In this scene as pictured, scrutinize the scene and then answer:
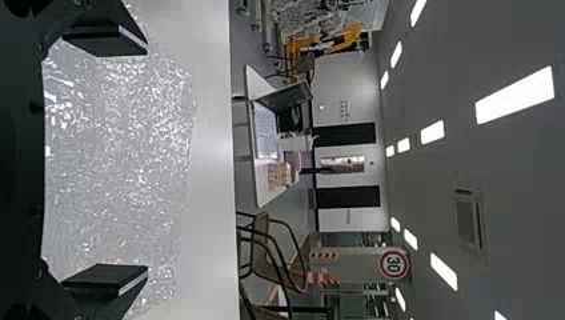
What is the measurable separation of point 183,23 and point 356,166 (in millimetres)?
9187

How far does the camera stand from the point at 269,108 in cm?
140.8

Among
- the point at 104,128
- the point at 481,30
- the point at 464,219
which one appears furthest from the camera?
the point at 464,219

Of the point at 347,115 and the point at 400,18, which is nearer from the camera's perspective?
the point at 400,18

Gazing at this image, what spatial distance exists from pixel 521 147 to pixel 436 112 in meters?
2.29

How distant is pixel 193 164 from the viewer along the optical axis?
494 millimetres

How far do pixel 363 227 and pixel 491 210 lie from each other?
6285 mm

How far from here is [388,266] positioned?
451.1 cm

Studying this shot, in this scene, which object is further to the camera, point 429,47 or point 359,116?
point 359,116

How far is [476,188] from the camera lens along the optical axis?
11.781 feet

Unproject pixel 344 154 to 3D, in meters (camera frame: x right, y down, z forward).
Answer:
(1.860, -0.151, 9.392)

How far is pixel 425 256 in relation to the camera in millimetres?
5878

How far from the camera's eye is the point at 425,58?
5.21 metres

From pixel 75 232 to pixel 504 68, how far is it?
3.67m

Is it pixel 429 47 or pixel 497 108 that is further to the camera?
pixel 429 47

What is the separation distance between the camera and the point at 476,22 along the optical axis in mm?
3381

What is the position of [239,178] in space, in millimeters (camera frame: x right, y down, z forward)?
(-497, 201, 3014)

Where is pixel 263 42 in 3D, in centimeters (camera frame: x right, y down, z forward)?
(-35.6, -174.2, 431.0)

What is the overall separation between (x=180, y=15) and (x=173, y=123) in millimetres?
242

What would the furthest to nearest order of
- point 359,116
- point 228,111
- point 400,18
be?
point 359,116 > point 400,18 > point 228,111

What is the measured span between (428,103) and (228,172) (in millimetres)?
5386

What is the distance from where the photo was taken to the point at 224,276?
572 mm

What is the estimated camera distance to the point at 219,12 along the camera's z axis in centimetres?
64.1
